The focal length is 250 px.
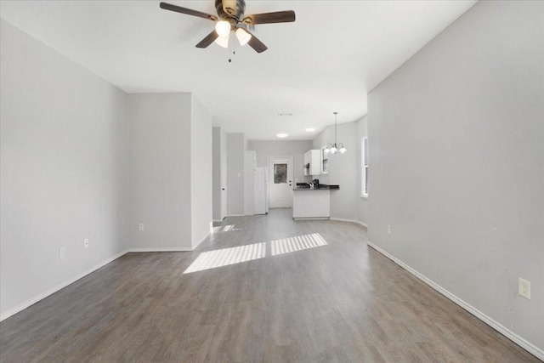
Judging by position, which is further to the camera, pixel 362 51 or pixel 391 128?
pixel 391 128

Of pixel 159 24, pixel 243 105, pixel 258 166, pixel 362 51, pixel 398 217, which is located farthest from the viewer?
pixel 258 166

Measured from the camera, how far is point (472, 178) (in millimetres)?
2174

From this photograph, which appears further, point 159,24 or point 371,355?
point 159,24

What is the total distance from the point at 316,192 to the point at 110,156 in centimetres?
503

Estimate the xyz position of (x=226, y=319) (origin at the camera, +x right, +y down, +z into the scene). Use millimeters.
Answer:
(-386, 1168, 2121)

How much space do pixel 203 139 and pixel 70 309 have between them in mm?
3339

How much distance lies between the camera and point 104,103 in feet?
11.9

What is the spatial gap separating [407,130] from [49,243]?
4.33 meters

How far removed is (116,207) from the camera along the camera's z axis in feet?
12.7

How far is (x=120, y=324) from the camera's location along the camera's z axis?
6.79 ft

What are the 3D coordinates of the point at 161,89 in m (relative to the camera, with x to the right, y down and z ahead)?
(-1.78, -1.48, 4.02)

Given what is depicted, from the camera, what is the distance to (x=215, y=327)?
200 cm

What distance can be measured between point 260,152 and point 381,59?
6.88 m

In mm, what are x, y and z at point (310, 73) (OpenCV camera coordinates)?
(535, -1493, 3459)

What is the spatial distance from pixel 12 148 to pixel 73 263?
4.79 ft

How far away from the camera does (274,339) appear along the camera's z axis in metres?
1.84

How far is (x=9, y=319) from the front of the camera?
2174mm

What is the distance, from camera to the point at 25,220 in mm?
2408

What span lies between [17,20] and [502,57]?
4077 mm

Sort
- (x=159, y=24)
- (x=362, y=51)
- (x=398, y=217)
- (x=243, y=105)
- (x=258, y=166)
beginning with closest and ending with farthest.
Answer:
(x=159, y=24), (x=362, y=51), (x=398, y=217), (x=243, y=105), (x=258, y=166)

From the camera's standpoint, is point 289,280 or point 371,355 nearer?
point 371,355

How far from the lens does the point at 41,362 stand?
165 centimetres
